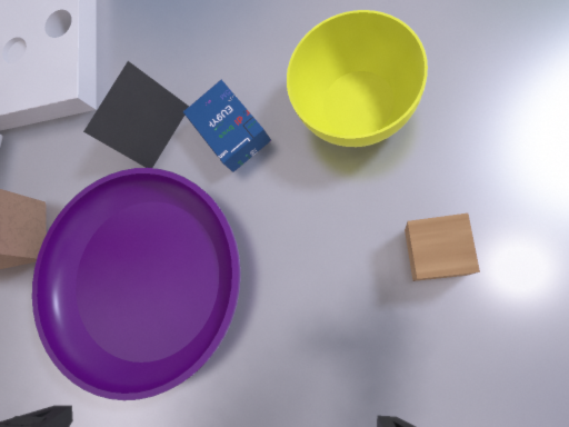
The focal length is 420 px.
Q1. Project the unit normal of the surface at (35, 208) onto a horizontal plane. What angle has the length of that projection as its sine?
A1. about 90°

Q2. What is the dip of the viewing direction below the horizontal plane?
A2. about 73°

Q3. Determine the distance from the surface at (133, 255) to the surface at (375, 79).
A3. about 9 inches

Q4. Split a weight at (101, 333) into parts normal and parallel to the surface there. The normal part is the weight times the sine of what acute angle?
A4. about 90°

